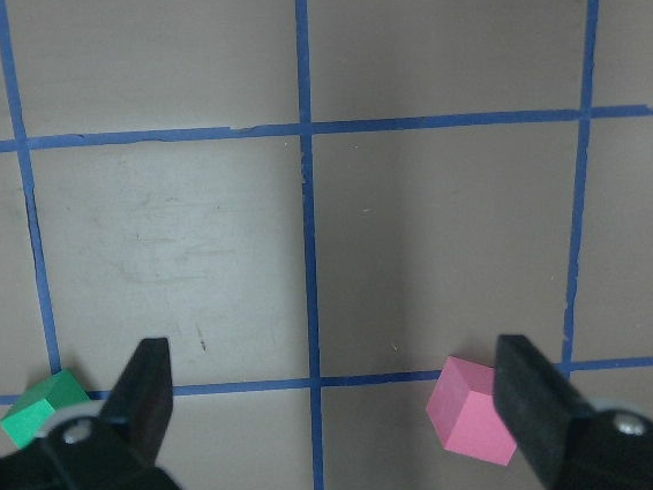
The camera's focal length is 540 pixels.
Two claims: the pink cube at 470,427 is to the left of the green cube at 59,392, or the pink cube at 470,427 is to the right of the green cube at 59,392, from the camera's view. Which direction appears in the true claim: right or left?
right
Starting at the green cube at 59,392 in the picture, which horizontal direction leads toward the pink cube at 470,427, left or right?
right
